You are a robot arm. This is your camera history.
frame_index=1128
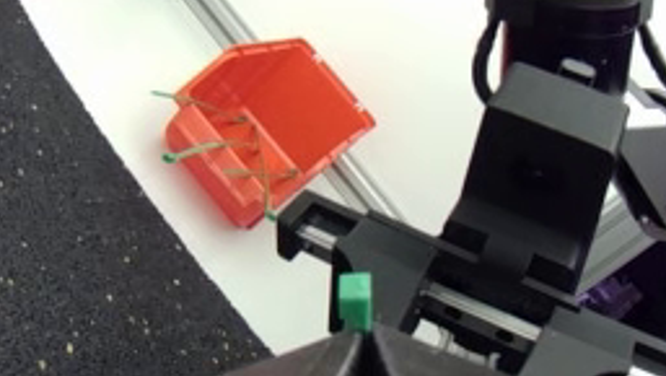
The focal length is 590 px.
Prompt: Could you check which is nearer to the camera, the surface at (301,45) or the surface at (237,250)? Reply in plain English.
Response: Between the surface at (301,45) and the surface at (237,250), the one that comes first in depth is the surface at (237,250).

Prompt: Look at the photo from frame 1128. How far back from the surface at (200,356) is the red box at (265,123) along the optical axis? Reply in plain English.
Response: With the surface at (200,356) set to zero depth, the red box at (265,123) sits at 31.3 cm.

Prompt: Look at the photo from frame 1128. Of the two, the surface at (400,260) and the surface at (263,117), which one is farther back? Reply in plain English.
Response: Of the pair the surface at (400,260) and the surface at (263,117), the one farther out is the surface at (263,117).

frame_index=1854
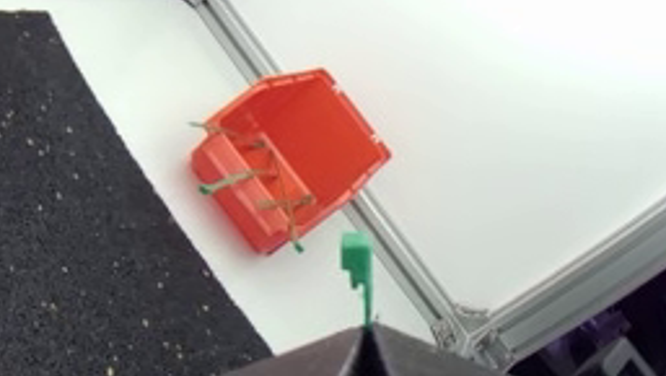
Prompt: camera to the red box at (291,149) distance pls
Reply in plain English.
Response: The red box at (291,149) appears at a camera distance of 75.8 cm.

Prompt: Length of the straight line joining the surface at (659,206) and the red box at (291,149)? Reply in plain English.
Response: Between the surface at (659,206) and the red box at (291,149), the distance is 50.5 cm.

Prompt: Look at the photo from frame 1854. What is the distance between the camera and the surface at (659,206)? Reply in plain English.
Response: The surface at (659,206) sits 71.4 cm from the camera.

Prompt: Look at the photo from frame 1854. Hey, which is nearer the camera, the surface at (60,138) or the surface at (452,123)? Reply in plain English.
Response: Of the surface at (60,138) and the surface at (452,123), the camera is closer to the surface at (60,138).

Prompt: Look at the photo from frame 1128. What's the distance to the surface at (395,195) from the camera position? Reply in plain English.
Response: The surface at (395,195) sits 83.4 cm from the camera.

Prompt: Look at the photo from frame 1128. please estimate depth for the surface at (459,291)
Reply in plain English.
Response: The distance from the camera to the surface at (459,291) is 19.5 cm.

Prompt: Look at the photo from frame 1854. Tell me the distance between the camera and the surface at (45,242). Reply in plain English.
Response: The surface at (45,242) sits 37.9 cm from the camera.

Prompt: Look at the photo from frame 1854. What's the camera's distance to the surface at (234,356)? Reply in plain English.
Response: The z-distance from the camera to the surface at (234,356) is 46.6 cm.

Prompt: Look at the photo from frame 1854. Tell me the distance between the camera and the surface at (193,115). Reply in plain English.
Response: The depth of the surface at (193,115) is 67.3 cm.

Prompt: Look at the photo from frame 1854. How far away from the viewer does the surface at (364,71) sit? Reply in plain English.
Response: Measured from the camera, the surface at (364,71) is 83.3 cm away.

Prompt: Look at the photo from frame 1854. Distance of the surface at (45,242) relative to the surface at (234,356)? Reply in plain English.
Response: A straight line from the surface at (234,356) to the surface at (45,242) would be 18.0 cm long.

